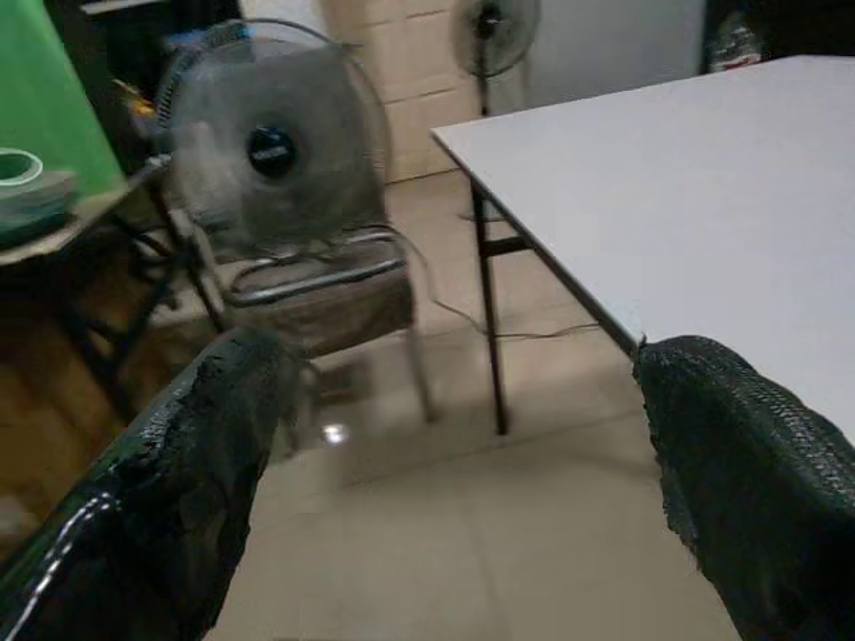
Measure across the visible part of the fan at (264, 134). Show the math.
Real size ≈ 41.1 cm
Edge pixels: (159, 144), (385, 123)
Size in pixels = √((385 - 159)² + (144 - 123)²) = 227 px
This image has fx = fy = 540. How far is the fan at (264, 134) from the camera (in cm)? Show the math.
Depth = focal length · real size / size in pixels = 540 · 41.1 / 227 = 97.8 cm
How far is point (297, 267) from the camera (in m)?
1.131
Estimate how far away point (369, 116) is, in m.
0.994
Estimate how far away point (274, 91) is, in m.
0.961
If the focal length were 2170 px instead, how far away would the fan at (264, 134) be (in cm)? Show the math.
Depth = focal length · real size / size in pixels = 2170 · 41.1 / 227 = 392.9 cm
